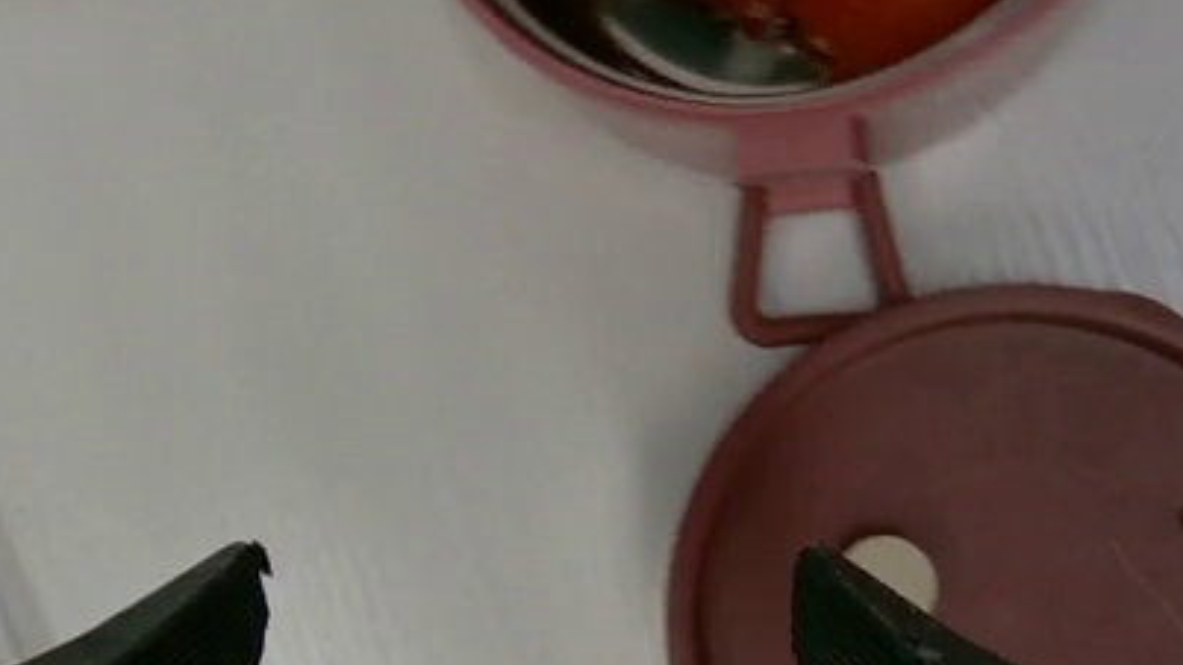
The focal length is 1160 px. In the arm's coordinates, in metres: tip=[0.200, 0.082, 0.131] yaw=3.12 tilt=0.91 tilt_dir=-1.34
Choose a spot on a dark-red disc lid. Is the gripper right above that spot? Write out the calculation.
Dark-red disc lid: at (1128, 504)
Spot straight below the gripper: (685, 491)
Offset right in the image: about 0.094 m
Offset up in the image: about 0.001 m
Image right, in the arm's axes = (cos(yaw), sin(yaw)) = (cos(3.12), sin(3.12)) = (-1.000, 0.022)
Image up, in the arm's axes = (-sin(yaw), cos(yaw)) = (-0.022, -1.000)
Move = offset right * image right + offset up * image up = 0.094 * (-1.000, 0.022) + 0.001 * (-0.022, -1.000) = (-0.094, 0.001) m
New position = tip + move = (0.200, 0.082) + (-0.094, 0.001) = (0.106, 0.083) m
Distance to move = sqrt((-0.094)^2 + 0.001^2) = 0.094 m
Lined up (within 0.02 m)? 0.094 >= 0.02, so no
